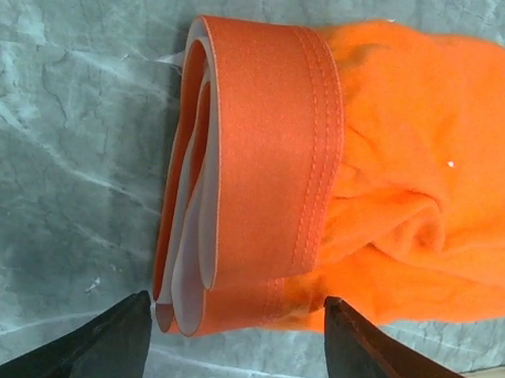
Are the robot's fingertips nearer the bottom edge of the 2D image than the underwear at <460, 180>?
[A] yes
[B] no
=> [A] yes
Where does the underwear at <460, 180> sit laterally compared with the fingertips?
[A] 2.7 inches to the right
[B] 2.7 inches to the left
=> [A] 2.7 inches to the right
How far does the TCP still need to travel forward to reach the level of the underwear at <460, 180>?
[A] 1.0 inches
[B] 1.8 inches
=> [A] 1.0 inches
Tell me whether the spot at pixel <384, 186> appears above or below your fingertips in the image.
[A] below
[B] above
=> [B] above
